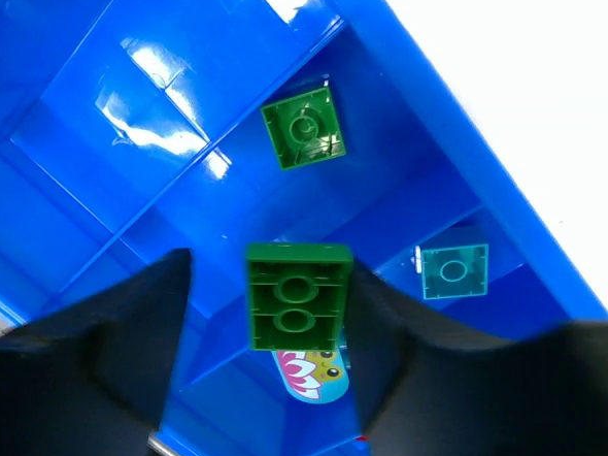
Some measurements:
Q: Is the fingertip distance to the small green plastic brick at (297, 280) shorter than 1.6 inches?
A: Yes
